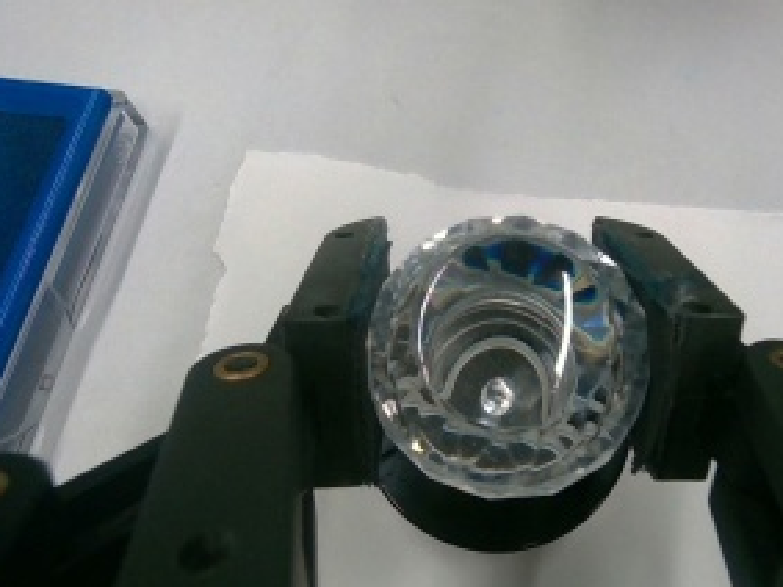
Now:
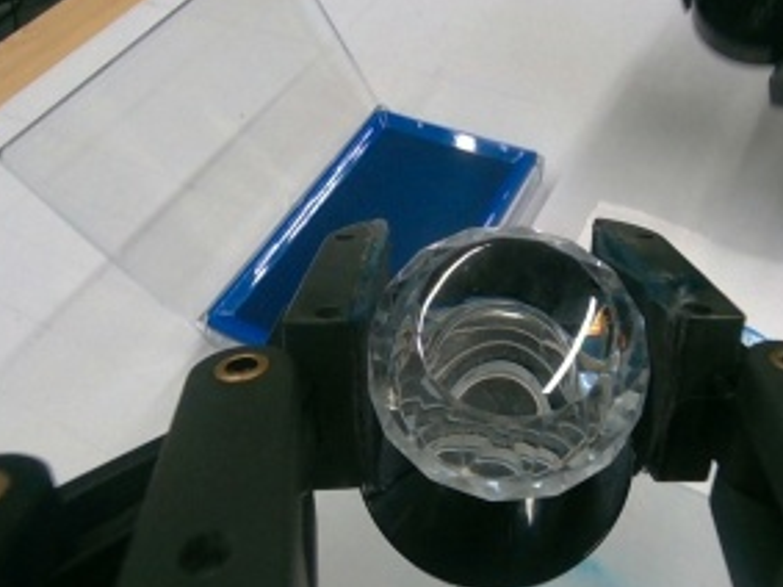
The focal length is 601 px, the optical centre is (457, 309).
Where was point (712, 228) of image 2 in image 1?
[441, 158]
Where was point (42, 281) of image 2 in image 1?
out of view
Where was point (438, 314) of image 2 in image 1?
moved
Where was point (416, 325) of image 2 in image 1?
moved
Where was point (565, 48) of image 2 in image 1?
out of view
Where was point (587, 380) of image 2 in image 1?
moved
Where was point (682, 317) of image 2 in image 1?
on the gripper
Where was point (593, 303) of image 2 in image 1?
moved
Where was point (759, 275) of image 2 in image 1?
hidden
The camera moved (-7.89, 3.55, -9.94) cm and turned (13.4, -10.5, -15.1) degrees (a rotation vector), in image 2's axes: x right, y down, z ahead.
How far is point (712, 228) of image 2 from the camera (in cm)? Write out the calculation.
Same point in image 1: (441, 158)
Lens distortion: small
Corrected for the turn = (441, 158) rotated by (-13.4, 10.5, 15.1) degrees = (571, 315)
Disparity in x = 571 - 712 = -141 px
Pixels from centre = 571 - 457 = 114 px
Depth = (focal length · move right - pixels from centre · move ahead) / disparity = (601 · (-7.89) - 114 · (-9.94)) / (-141) = (-4741.89 - (-1133.16)) / (-141) = -3608.73 / (-141) = 25.6 cm
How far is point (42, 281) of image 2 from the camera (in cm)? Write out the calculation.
Same point in image 1: out of view, so can't triangulate
Estimated depth ≈ 26.8 cm
